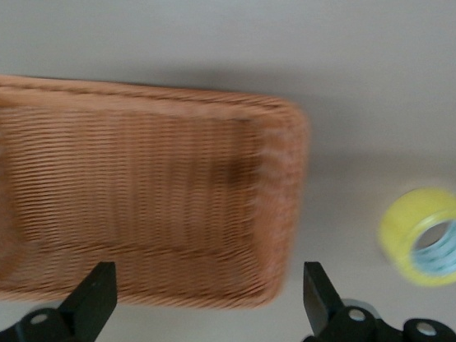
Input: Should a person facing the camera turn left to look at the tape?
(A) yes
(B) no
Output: (A) yes
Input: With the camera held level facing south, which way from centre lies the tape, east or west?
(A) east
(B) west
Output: (B) west
